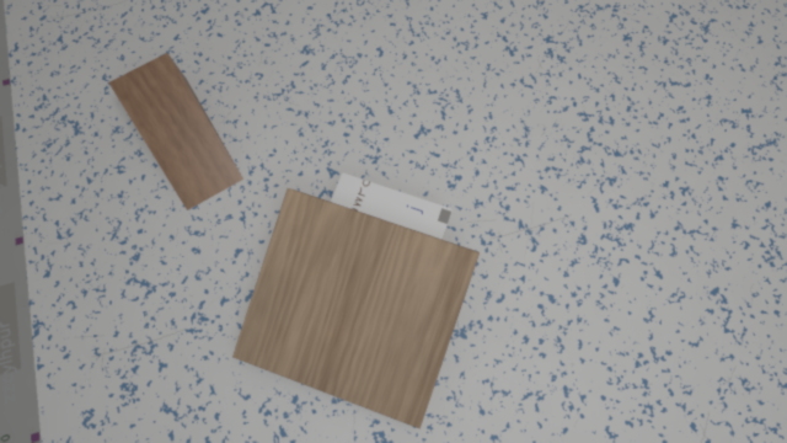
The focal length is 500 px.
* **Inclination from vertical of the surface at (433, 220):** 90°
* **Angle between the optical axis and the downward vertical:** 17°
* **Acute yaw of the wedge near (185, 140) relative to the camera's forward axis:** 29°
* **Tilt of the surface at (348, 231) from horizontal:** 17°
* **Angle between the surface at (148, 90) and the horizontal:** 19°
